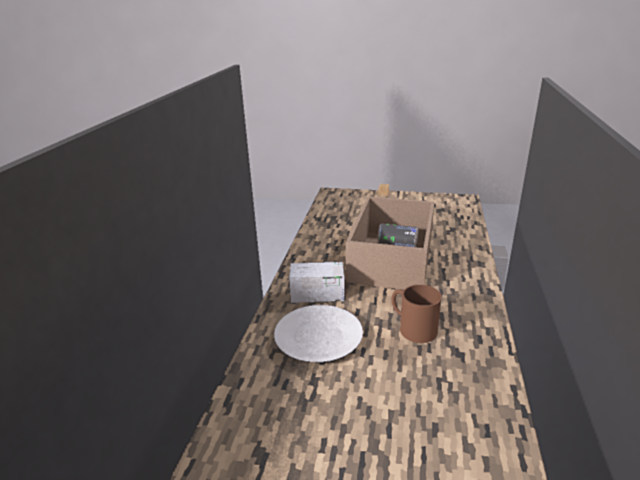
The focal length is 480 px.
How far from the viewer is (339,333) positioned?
1.077 metres

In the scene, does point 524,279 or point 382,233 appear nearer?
point 382,233

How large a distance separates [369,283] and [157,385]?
0.625m

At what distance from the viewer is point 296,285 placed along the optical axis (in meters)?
1.170

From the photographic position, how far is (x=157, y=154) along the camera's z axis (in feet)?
3.973

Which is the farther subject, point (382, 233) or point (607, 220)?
point (382, 233)

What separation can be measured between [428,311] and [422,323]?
0.106 ft

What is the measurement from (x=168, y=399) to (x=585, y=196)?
1192 millimetres

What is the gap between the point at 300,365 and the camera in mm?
996

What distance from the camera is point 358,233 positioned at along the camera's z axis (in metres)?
1.324

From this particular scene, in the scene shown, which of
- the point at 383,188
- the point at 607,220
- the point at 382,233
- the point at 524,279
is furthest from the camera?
the point at 383,188

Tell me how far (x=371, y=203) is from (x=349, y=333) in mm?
516

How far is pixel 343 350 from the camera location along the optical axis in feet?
3.320

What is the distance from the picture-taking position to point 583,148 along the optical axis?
1.119 meters

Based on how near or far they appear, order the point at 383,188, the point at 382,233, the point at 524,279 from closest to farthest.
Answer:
the point at 382,233 < the point at 524,279 < the point at 383,188

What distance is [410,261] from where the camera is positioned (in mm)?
1187

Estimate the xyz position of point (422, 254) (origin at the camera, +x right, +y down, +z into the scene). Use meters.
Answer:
(0.250, 0.035, 1.169)

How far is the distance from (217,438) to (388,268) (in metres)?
0.580

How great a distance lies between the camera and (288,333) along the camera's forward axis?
42.28 inches

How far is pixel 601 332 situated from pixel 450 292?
352 mm

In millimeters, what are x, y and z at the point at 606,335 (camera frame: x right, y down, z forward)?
(553, 184, 923)

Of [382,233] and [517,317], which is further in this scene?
[517,317]

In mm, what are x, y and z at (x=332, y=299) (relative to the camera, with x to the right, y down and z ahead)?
(31, 147, 1190)
